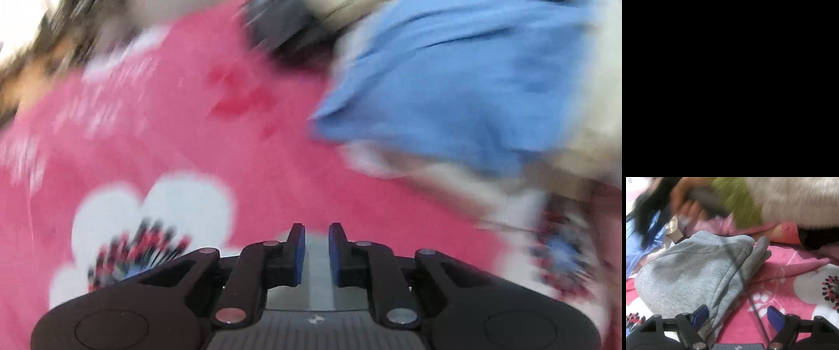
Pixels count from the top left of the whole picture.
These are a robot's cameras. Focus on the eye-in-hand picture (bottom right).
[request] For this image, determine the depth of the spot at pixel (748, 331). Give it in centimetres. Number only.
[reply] 15.5
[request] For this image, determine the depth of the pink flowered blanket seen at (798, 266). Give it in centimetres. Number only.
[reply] 26.3
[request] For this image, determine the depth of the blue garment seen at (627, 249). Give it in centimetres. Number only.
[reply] 31.9
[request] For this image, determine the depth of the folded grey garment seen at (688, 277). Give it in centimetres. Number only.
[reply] 21.2
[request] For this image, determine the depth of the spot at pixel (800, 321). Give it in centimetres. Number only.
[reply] 7.9
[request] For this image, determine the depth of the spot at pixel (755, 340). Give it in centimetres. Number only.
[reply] 14.0
